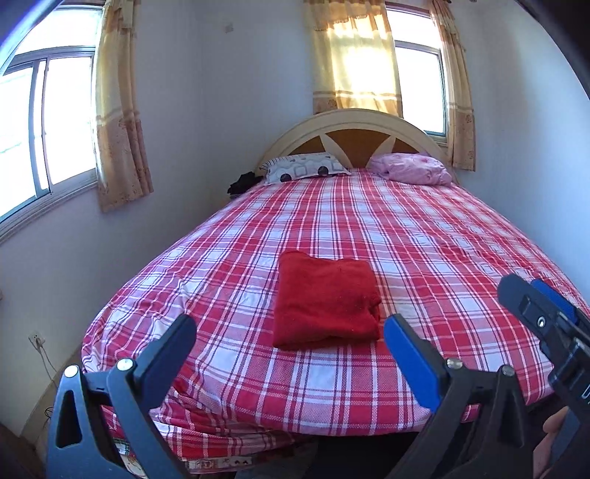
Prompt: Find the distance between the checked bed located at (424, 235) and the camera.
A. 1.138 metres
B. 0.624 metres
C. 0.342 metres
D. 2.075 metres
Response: B. 0.624 metres

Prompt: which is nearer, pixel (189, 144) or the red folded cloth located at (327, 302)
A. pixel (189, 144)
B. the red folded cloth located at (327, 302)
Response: B. the red folded cloth located at (327, 302)

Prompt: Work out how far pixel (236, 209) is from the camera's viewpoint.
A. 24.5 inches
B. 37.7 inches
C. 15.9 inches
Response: B. 37.7 inches

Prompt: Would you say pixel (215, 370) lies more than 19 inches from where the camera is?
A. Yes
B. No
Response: B. No

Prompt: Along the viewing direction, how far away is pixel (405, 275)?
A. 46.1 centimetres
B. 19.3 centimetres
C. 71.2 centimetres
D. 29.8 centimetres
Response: A. 46.1 centimetres

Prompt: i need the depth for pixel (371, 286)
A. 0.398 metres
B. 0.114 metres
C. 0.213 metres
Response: A. 0.398 metres

